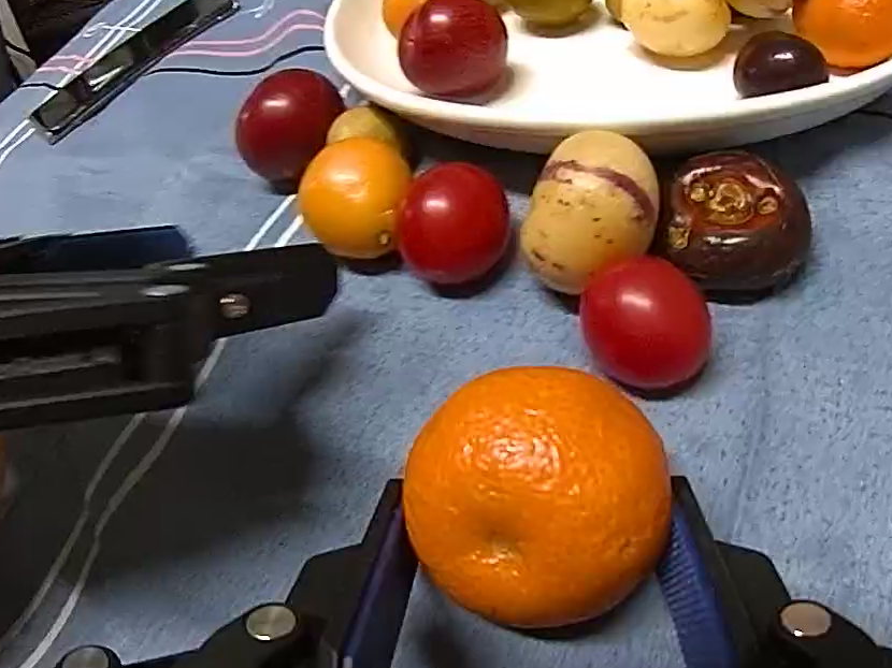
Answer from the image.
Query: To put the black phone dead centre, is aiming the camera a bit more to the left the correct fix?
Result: Yes
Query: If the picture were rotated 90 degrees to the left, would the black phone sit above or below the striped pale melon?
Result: Below
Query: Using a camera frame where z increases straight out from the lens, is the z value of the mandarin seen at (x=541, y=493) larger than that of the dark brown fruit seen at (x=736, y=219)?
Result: No
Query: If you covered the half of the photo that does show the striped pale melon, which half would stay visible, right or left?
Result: Left
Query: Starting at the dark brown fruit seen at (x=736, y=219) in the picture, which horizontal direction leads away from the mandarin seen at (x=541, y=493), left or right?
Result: Right
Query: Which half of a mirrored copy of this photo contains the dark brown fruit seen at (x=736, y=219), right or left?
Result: Left
